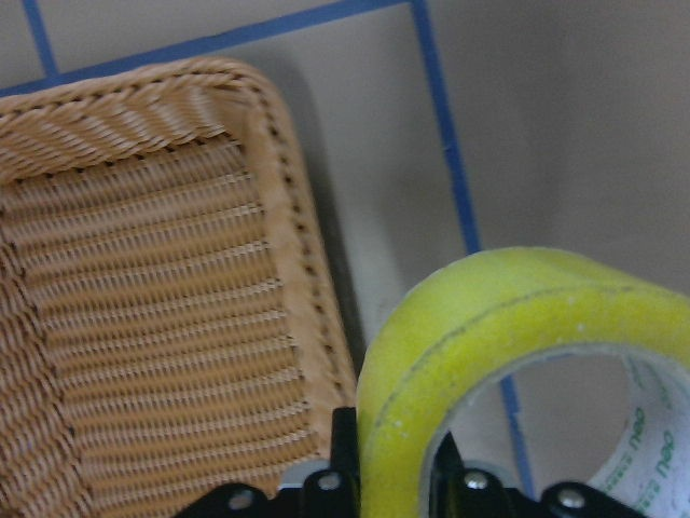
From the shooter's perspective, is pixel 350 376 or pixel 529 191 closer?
pixel 350 376

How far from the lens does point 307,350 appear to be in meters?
0.31

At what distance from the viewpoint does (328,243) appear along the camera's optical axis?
0.33 m

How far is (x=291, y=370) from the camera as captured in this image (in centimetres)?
32.6

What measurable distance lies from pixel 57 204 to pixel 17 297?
67 millimetres

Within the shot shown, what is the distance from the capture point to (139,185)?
31.5 centimetres

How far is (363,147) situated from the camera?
1.047 ft

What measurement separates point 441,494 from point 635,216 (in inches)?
10.80

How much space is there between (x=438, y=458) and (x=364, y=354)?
0.23 m

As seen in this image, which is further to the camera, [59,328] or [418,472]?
[59,328]

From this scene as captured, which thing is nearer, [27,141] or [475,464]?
[475,464]

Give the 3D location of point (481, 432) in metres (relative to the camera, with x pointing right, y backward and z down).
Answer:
(0.089, -0.353, 0.121)

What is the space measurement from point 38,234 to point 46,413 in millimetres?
119

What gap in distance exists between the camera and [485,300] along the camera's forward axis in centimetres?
11.8

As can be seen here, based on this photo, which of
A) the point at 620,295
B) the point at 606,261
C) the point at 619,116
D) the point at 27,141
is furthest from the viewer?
the point at 606,261

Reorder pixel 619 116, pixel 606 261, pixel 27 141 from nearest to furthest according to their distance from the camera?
1. pixel 27 141
2. pixel 619 116
3. pixel 606 261

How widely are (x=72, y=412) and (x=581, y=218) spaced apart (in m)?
0.36

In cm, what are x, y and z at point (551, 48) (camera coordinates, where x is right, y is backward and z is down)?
(11.8, -30.1, -12.6)

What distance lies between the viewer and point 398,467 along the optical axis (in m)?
0.12

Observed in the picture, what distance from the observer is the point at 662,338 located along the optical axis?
0.11 m

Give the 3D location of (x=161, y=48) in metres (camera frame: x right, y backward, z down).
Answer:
(-0.118, -0.310, -0.130)

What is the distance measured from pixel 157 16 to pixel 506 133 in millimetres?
224

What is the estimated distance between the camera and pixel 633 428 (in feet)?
0.57
